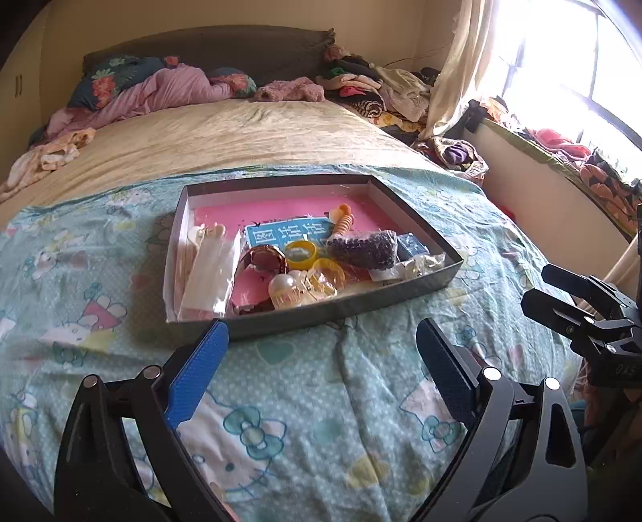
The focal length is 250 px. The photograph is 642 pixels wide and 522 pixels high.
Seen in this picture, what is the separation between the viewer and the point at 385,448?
138 mm

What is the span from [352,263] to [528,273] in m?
0.33

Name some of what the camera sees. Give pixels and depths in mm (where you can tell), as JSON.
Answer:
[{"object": "blue packet", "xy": [411, 249], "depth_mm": 270}, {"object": "shallow dark box", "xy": [341, 309], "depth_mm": 201}, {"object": "brown watch", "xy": [263, 257], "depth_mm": 232}, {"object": "clear yellow ring", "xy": [329, 270]}, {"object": "light blue cartoon-print sheet", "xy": [321, 402], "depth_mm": 163}, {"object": "blue card", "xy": [287, 235], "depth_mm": 290}]

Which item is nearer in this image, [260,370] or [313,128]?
[260,370]

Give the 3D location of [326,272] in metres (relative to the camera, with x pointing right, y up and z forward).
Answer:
(0.006, -0.016, 0.239)

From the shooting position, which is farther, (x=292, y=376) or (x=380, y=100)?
(x=380, y=100)

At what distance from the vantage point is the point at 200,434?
0.12m

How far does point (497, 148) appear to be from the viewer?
133.4 cm

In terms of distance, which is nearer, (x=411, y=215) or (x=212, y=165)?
(x=411, y=215)

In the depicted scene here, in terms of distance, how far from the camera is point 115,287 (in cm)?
19.2

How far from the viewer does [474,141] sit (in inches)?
59.19

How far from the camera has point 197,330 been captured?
0.15 m

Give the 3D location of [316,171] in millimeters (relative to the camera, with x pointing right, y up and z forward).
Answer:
(-8, 164, 459)

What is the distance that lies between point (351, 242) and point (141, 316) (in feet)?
0.72

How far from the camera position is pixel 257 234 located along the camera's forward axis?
11.36 inches

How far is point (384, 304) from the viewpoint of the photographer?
0.758 feet

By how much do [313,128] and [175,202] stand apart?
1.940 feet

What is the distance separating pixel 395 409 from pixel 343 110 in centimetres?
132.2
